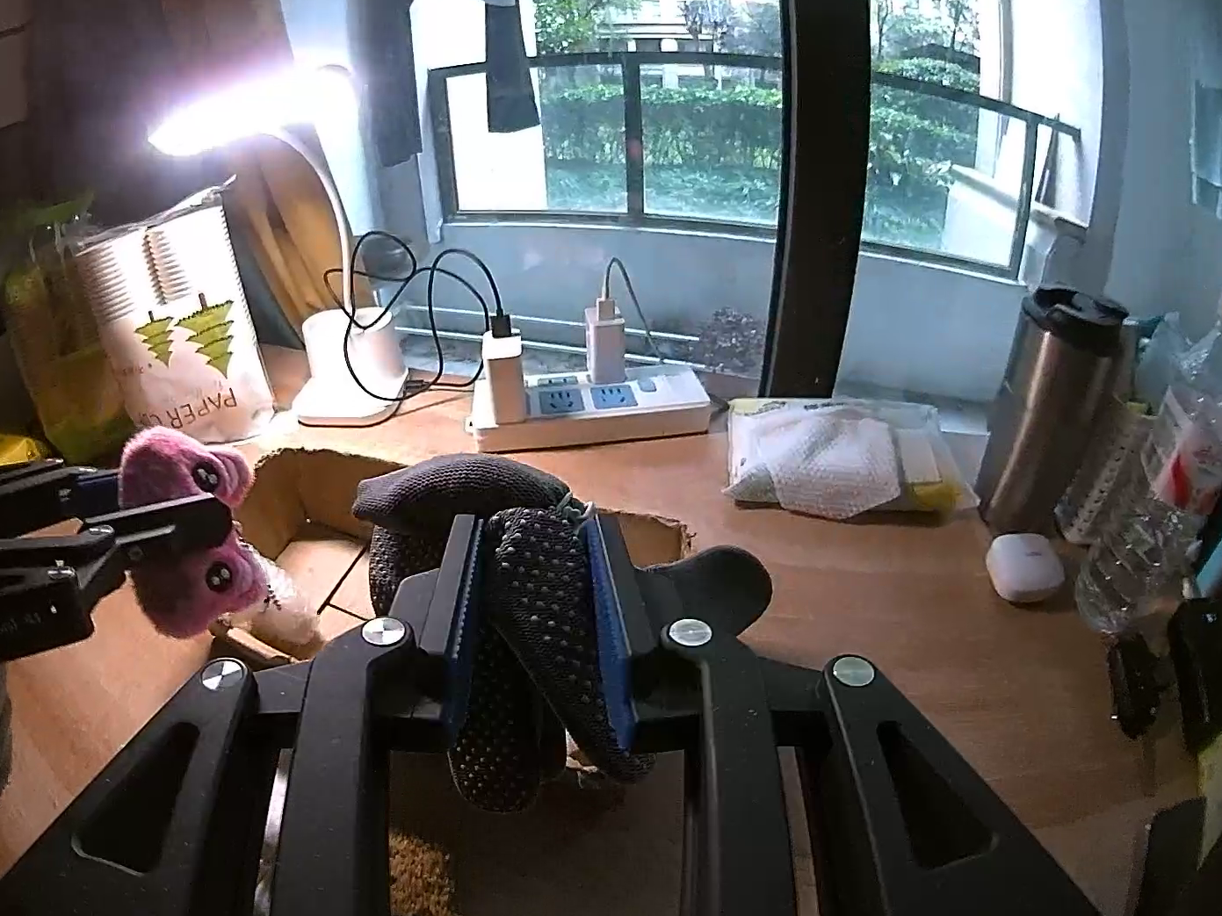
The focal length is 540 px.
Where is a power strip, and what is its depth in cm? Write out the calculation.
Pixel: (661, 401)
Edge pixels: (471, 416), (708, 399)
Span in pixels = sqrt((708 - 471)**2 + (416 - 399)**2) = 238 px
Physical span ~ 18.9 cm
Depth = focal length * physical span / span in pixels = 540 * 18.9 / 238 = 42.9 cm
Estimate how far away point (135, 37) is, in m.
0.347
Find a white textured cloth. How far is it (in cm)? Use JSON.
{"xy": [831, 461], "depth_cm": 32.2}
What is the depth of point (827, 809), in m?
0.048
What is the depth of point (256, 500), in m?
0.308
